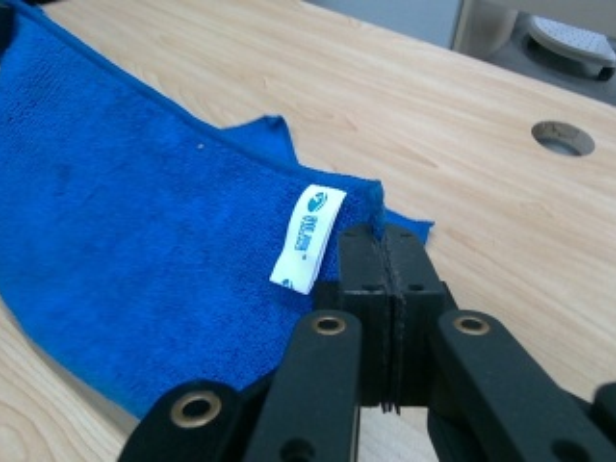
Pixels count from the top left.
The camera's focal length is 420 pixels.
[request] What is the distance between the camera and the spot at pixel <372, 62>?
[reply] About 411 millimeters
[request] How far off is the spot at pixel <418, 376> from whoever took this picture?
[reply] About 79 millimeters
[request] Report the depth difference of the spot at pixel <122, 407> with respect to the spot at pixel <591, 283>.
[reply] About -42 millimeters
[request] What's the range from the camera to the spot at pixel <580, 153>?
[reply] About 313 millimeters
